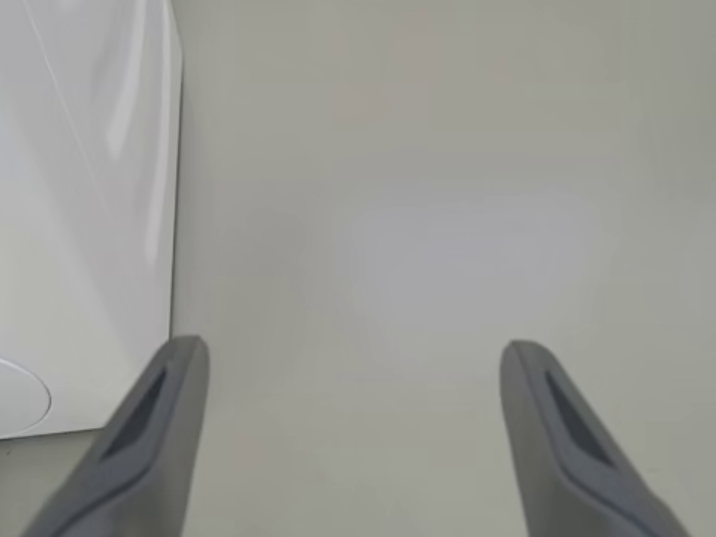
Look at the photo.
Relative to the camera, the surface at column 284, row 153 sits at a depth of 63.4cm.
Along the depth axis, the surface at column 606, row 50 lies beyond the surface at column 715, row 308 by 18.9cm.
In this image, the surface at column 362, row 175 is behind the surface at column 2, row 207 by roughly 31.7cm.
